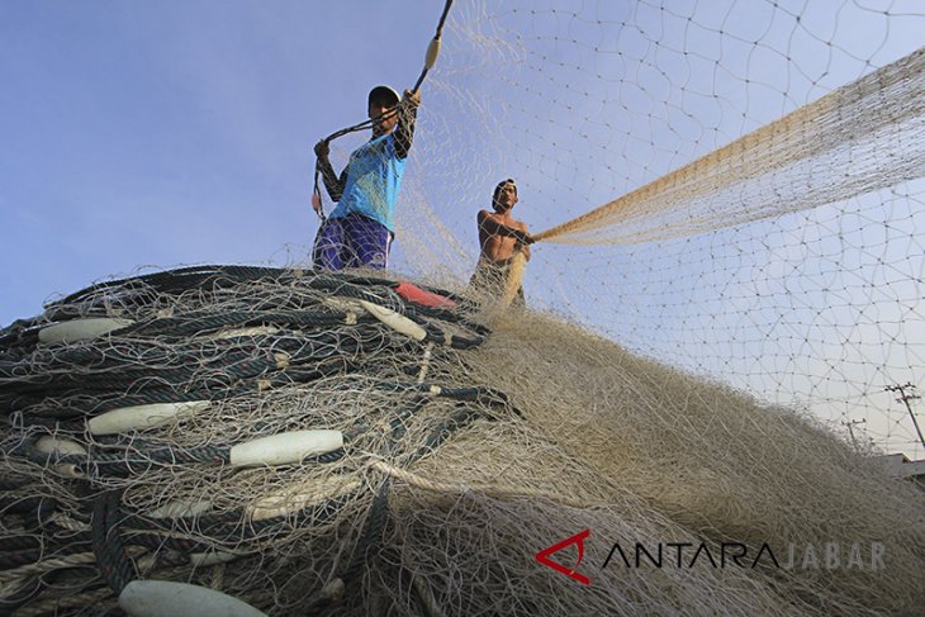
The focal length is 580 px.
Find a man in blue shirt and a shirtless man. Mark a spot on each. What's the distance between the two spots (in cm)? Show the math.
Man in blue shirt: at (368, 186), depth ~ 356.6 cm
Shirtless man: at (499, 241), depth ~ 403.5 cm
Offset across the image ~ 88.2 cm
Depth offset = 403.5 - 356.6 = 46.9 cm
Straight-line distance = sqrt(offset across the image**2 + depth offset**2) = sqrt(88.2**2 + 46.9**2) = 99.9 cm
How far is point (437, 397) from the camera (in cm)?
196.1
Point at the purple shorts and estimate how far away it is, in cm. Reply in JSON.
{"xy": [352, 243], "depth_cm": 349.3}
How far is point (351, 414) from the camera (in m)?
1.840
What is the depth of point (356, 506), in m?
1.681
